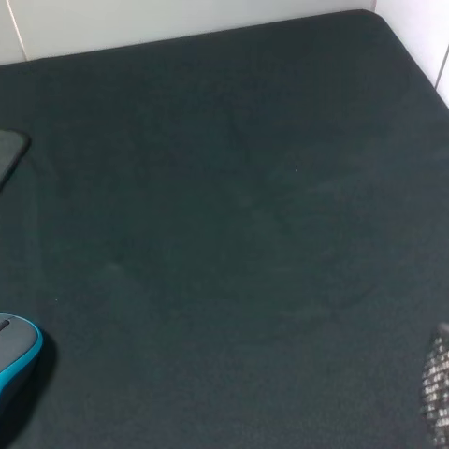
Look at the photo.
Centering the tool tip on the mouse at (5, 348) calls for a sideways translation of 119 mm left.
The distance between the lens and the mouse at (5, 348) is 373 mm.
